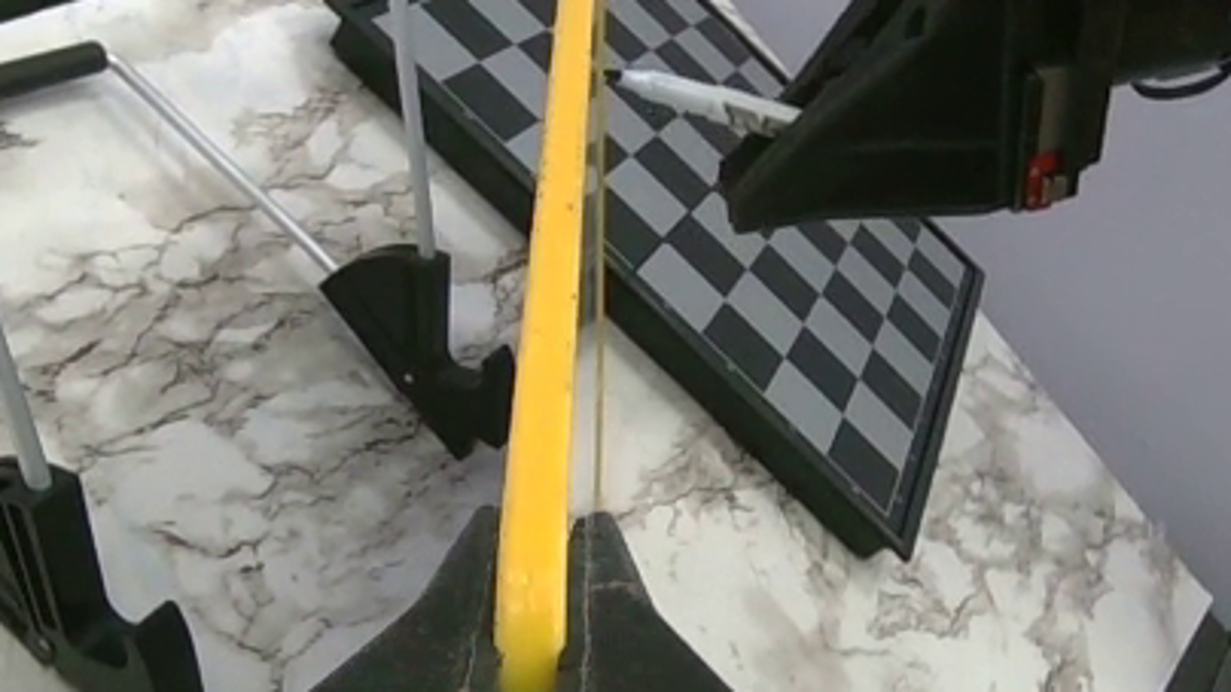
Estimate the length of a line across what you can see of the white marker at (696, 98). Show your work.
Actual span ≈ 5.1 cm
Edges: (618, 76), (785, 125)
Apparent span = sqrt((785 - 618)^2 + (125 - 76)^2) = 174 px
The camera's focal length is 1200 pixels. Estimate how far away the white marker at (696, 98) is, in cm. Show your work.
Depth = focal length * actual span / apparent span = 1200 * 5.1 / 174 = 35.2 cm
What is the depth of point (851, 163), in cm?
34.9
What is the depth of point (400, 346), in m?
0.364
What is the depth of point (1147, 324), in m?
0.745
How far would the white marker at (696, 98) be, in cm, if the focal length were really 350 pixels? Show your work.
Depth = focal length * actual span / apparent span = 350 * 5.1 / 174 = 10.3 cm
